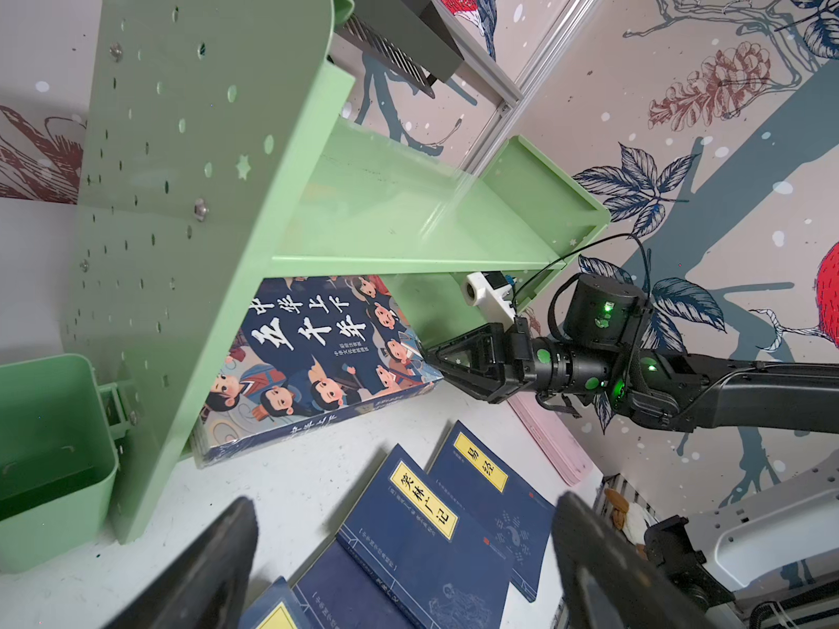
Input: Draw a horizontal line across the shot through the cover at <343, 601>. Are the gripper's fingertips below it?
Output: no
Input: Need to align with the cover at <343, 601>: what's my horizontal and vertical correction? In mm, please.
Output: 51 left, 273 down
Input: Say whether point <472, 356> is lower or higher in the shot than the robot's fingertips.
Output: higher
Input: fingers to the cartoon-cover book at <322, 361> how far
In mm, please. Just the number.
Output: 210
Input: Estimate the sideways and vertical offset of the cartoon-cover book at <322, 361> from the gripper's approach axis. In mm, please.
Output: 63 left, 82 down
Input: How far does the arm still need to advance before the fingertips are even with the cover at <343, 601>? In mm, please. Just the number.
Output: 111
